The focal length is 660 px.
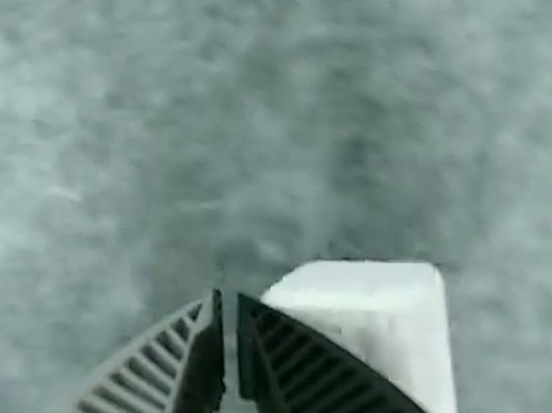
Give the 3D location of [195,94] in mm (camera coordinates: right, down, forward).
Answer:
(-16, -22, 133)

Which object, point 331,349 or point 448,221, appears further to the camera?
point 448,221

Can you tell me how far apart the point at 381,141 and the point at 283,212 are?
0.026 metres

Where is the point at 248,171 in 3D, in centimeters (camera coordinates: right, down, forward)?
(-0.6, -0.7, 13.6)

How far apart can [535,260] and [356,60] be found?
60mm

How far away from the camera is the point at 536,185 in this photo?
146 mm

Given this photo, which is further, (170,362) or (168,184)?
(168,184)

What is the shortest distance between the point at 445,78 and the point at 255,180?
4.6 centimetres

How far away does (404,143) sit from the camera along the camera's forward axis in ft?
0.460

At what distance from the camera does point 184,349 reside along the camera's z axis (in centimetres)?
10.6

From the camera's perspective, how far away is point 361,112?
13.8cm

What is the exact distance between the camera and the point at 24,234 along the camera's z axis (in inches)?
5.12

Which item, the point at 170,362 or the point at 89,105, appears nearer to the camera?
the point at 170,362

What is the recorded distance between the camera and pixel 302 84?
13.6cm

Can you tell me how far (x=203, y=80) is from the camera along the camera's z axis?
133mm

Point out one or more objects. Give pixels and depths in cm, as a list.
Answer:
- white socket block [371,316]: 11.3 cm

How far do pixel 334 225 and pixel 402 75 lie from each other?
1.37 inches

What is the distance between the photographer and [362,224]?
14.0 centimetres
